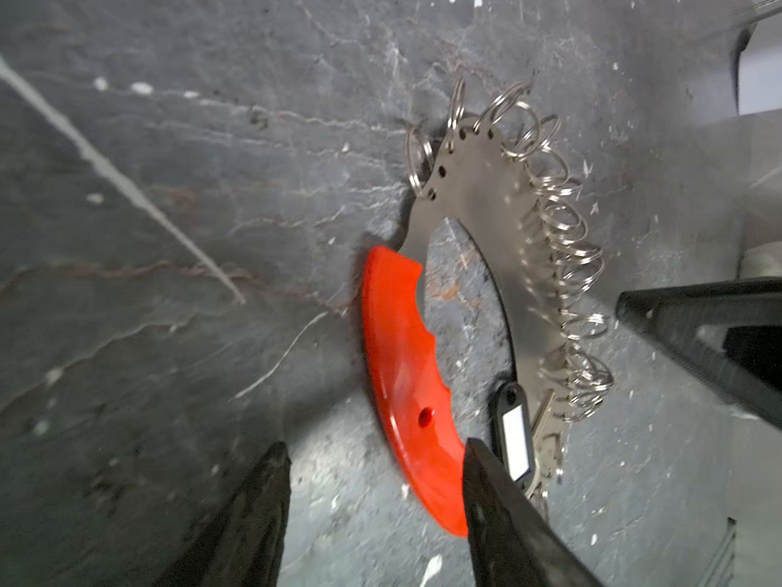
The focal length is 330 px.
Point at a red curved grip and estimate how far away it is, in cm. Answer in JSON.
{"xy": [411, 390], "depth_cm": 11.8}
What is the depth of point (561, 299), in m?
0.184
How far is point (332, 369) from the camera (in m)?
0.105
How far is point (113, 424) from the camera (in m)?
0.074
